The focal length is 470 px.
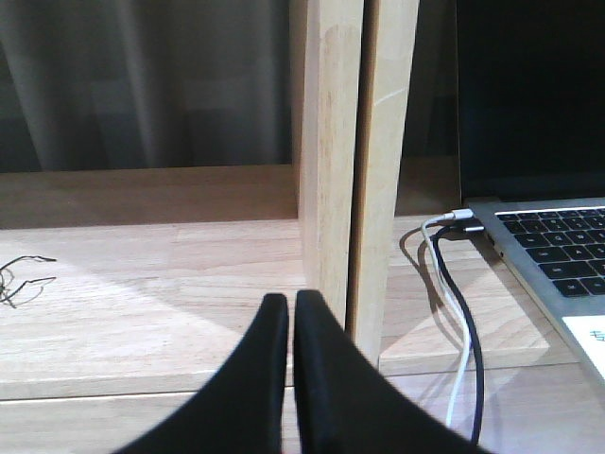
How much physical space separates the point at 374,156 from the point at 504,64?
0.281 metres

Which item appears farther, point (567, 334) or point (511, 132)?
point (511, 132)

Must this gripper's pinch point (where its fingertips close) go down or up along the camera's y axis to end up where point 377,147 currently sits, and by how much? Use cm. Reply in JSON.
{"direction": "up", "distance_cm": 6.0}

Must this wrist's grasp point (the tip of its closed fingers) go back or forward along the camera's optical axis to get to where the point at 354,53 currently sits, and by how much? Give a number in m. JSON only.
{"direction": "forward", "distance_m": 0.081}

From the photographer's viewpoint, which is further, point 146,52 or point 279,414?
point 146,52

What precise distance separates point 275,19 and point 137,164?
0.876 ft

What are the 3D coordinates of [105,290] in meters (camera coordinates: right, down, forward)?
(-0.142, 0.063, 0.356)

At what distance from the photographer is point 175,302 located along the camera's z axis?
1.127 ft

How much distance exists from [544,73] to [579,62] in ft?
0.113

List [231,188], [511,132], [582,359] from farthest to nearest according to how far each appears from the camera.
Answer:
1. [231,188]
2. [511,132]
3. [582,359]

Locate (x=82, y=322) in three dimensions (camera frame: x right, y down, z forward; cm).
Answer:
(-14.6, 8.0, 32.8)

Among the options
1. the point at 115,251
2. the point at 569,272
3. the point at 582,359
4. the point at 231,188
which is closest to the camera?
the point at 582,359

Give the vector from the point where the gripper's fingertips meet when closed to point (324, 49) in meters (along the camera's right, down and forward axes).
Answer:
(0.014, -0.098, 0.079)

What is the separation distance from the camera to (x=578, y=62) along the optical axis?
43.9cm

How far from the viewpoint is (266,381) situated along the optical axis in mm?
77

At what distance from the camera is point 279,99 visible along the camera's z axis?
0.605 meters

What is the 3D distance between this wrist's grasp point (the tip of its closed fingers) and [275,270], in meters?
0.253

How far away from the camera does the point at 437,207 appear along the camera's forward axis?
1.514ft

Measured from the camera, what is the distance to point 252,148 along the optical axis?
637 mm

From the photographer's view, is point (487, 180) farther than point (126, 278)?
Yes

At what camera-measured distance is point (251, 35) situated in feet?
1.859

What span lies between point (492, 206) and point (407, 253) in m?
0.102

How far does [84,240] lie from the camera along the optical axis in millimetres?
415

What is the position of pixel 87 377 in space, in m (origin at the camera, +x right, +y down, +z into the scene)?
(-0.126, 0.105, 0.289)

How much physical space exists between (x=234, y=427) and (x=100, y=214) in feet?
1.412

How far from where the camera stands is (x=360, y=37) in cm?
19.9

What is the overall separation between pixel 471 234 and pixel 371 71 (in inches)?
9.88
